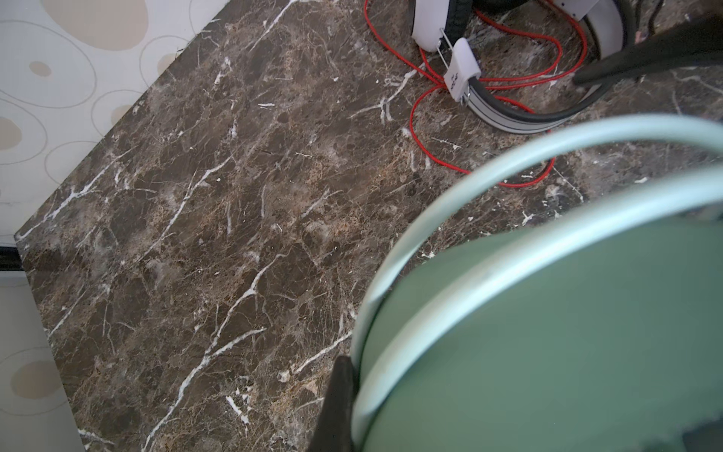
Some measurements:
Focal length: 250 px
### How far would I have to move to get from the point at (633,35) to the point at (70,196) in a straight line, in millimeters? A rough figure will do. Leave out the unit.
764

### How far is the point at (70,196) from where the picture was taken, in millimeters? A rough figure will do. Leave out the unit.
420

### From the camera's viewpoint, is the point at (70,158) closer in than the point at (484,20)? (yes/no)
No.

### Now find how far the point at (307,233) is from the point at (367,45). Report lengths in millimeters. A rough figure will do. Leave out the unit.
244

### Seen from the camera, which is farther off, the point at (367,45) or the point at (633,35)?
point at (367,45)

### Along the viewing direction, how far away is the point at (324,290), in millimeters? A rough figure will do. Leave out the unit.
297

